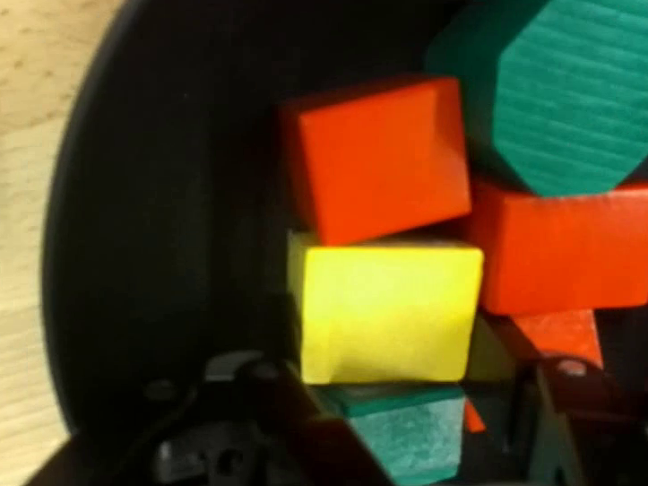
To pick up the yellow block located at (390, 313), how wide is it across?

~38 millimetres

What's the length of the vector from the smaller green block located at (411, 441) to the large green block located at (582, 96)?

~75 millimetres

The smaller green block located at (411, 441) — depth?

~143 millimetres

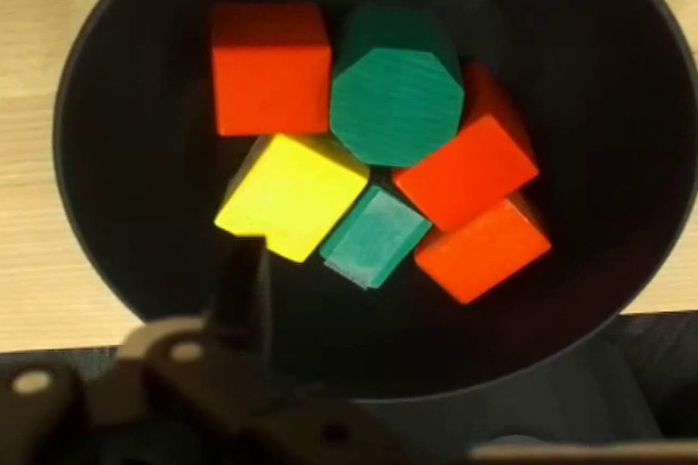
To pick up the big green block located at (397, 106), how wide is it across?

~36 millimetres

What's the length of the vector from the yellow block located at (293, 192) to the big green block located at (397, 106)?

~45 millimetres

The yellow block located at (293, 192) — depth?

~247 millimetres

